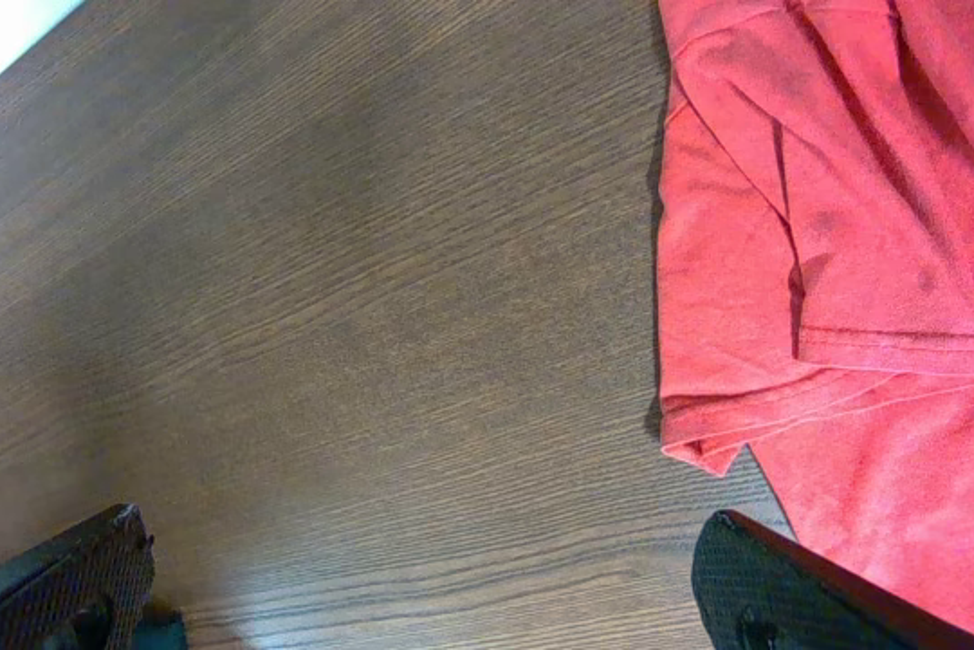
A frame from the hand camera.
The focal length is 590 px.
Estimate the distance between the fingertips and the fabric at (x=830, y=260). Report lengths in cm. 21.8 cm in a straight line.
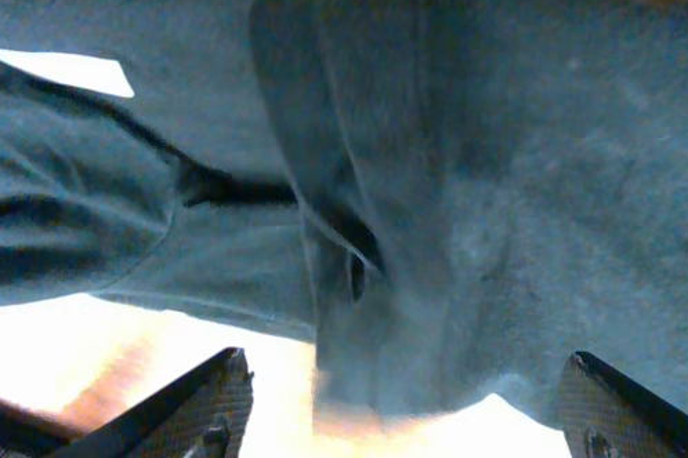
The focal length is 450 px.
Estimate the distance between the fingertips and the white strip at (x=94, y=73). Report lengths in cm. 14.9 cm in a straight line.
